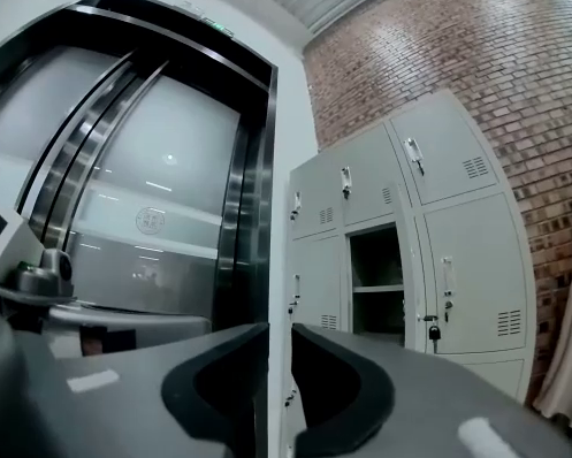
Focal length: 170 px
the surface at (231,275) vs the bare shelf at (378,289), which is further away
surface at (231,275)
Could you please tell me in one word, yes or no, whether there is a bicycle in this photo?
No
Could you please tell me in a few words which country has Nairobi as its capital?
Kenya, in East Africa
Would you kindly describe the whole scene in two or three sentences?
A pale grey metal locker cabinet stands against a brick wall on the right, with one of its compartments open. On the left are large frosted glass panels in a dark, shiny metal frame. The dark jaws of a gripper reach in from the bottom of the view.
